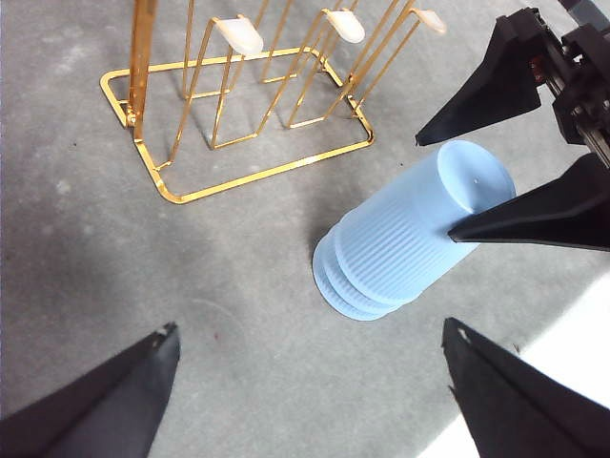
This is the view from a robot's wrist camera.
[request] What depth would a depth sensor at the camera report for the point at 524,438?
A: 3.3 in B: 6.8 in
[reply] A: 3.3 in
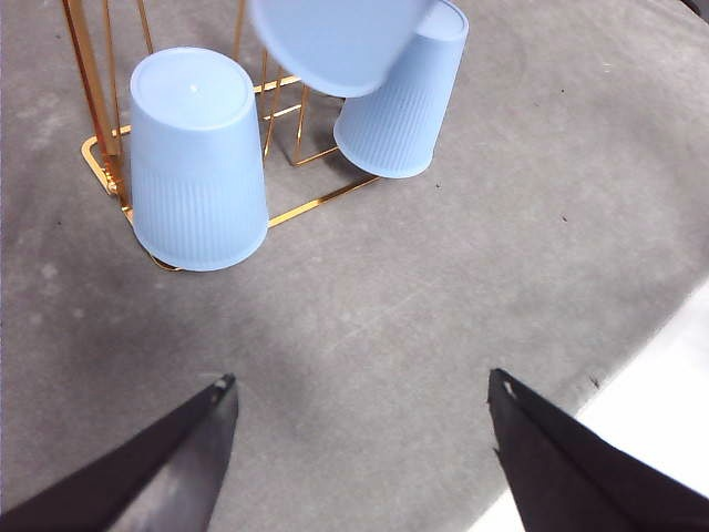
[request] What depth would a depth sensor at the camera report for the point at 133,233?
A: 9.8 in B: 14.1 in
[reply] B: 14.1 in
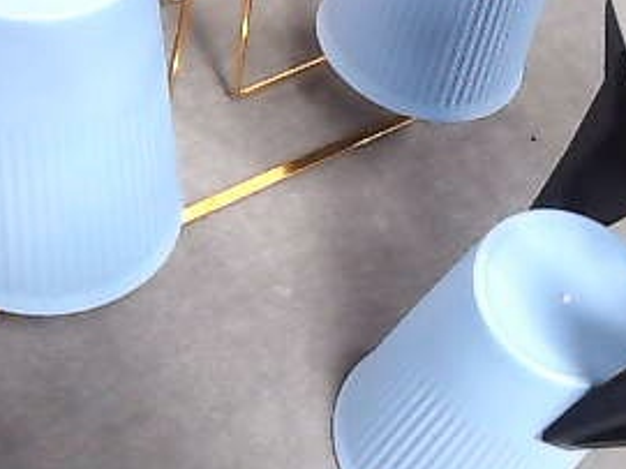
[request] What depth would a depth sensor at the camera report for the point at 597,31?
A: 27.6 in B: 19.7 in
[reply] B: 19.7 in
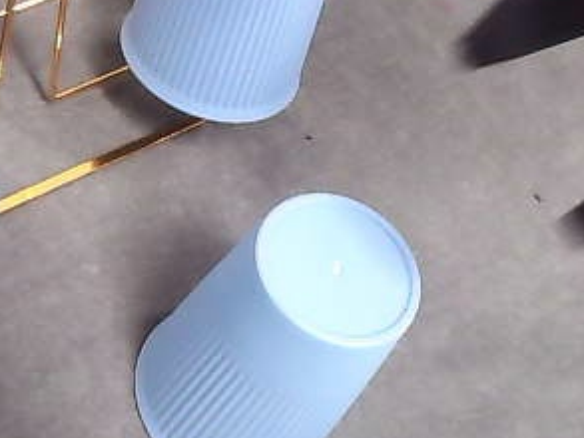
[request] What depth would a depth sensor at the camera report for the point at 327,210?
A: 6.1 in B: 11.1 in
[reply] B: 11.1 in
